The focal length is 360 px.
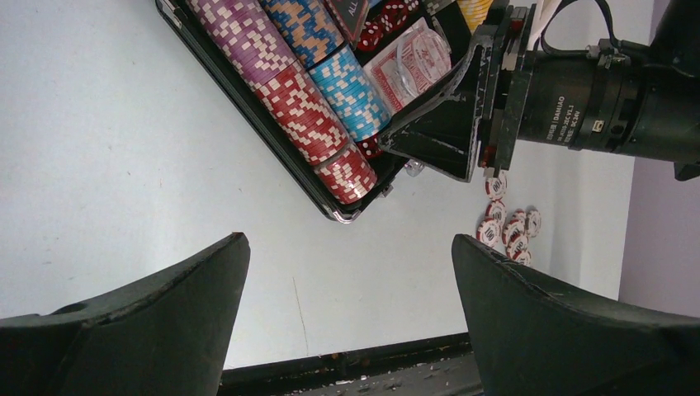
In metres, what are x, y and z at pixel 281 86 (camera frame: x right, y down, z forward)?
(-0.048, -0.076, 0.238)

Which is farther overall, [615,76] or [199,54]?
[199,54]

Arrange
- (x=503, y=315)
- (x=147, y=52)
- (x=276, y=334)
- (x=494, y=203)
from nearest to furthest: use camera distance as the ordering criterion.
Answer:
(x=503, y=315)
(x=147, y=52)
(x=276, y=334)
(x=494, y=203)

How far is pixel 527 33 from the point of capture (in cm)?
18.8

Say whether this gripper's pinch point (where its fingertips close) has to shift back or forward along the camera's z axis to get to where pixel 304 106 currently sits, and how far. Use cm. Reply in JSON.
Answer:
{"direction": "forward", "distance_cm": 9.7}

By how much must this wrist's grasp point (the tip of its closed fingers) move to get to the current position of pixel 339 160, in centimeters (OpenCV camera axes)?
(-0.7, -4.6, 11.6)

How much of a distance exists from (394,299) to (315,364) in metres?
0.101

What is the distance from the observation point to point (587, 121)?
201mm

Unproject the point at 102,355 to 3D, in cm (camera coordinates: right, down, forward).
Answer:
(-4.5, 2.8, 6.3)

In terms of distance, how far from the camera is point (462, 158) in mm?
252

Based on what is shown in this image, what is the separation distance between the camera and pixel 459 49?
37.5 cm

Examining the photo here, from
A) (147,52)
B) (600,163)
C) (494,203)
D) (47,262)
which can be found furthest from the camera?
(600,163)

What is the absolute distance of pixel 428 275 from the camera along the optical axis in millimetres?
393

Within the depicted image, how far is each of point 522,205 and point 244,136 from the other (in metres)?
0.384

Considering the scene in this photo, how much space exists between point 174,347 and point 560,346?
0.291ft

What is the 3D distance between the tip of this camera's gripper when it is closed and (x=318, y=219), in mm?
166

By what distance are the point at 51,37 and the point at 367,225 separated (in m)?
0.264

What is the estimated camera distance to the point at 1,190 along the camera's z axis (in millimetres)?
200

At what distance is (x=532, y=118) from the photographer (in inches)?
8.34

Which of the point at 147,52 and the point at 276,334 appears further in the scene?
the point at 276,334

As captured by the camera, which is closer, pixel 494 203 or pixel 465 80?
pixel 465 80

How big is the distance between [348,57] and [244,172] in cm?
11.8

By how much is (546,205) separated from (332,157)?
39.5cm

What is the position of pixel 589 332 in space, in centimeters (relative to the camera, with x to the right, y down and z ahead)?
(4.2, 2.4, 6.2)

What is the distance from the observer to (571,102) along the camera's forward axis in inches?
7.89

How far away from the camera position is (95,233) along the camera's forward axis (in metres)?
0.225

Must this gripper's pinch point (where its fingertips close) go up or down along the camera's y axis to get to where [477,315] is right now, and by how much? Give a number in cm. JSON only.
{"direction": "down", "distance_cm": 2.2}
